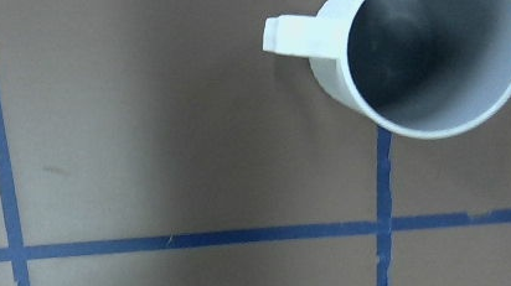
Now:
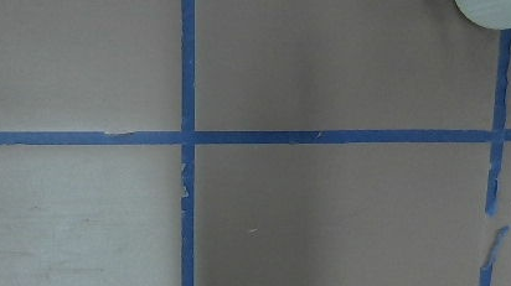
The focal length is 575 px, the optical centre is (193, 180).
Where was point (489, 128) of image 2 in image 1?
[372, 218]
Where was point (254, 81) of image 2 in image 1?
[86, 185]
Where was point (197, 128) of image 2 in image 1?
[26, 242]
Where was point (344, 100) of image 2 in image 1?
[195, 200]
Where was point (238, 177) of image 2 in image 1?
out of view
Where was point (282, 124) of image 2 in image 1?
[125, 231]
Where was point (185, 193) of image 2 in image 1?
out of view
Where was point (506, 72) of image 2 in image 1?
[388, 153]
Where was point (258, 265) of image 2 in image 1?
out of view
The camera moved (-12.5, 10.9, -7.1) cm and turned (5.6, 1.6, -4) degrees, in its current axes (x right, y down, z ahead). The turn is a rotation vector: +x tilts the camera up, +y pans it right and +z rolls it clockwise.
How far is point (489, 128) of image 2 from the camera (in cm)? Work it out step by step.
Match in image 1: (372, 218)
Lens distortion: small
Without the rotation = (372, 218) rotated by (-5.6, -1.6, 4) degrees = (352, 286)
Shift in y = 286 - 128 = 158 px
Pixels from centre = 286 - 180 = 106 px
Depth = (focal length * move down - pixels from centre * move ahead) / shift = (575 * 10.9 - 106 * (-7.1)) / 158 = (6267.5 - (-752.6)) / 158 = 7020.1 / 158 = 44.4 cm
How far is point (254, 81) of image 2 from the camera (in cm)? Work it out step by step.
Match in image 1: (86, 185)
Lens distortion: small
Without the rotation = (86, 185) rotated by (-5.6, -1.6, 4) degrees = (67, 233)
Shift in x = 67 - 254 = -187 px
Pixels from centre = 67 - 193 = -126 px
Depth = (focal length * move right - pixels from centre * move ahead) / shift = (575 * (-12.5) - (-126) * (-7.1)) / (-187) = (-7187.5 - 894.6) / (-187) = -8082.1 / (-187) = 43.2 cm
